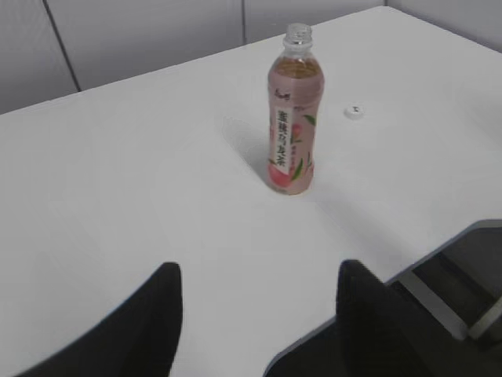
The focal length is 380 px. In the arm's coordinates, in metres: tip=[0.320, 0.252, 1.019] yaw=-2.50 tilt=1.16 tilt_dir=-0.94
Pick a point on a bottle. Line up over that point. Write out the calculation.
Bottle: pixel (295, 75)
Going straight down, the gripper lands: below the image
Error right in the image ≈ 0.044 m
Error up in the image ≈ 0.291 m
Image right, in the arm's axes = (cos(yaw), sin(yaw)) = (cos(-2.50), sin(-2.50)) = (-0.801, -0.598)
Image up, in the arm's axes = (-sin(yaw), cos(yaw)) = (0.598, -0.801)
Move = error right * image right + error up * image up = 0.044 * (-0.801, -0.598) + 0.291 * (0.598, -0.801) = (0.139, -0.259) m
Goal = tip + move = (0.320, 0.252) + (0.139, -0.259) = (0.459, -0.007) m
Length of the move = sqrt(0.139^2 + (-0.259)^2) = 0.294 m
Lined up before the move (within 0.02 m)? 0.294 >= 0.02, so no
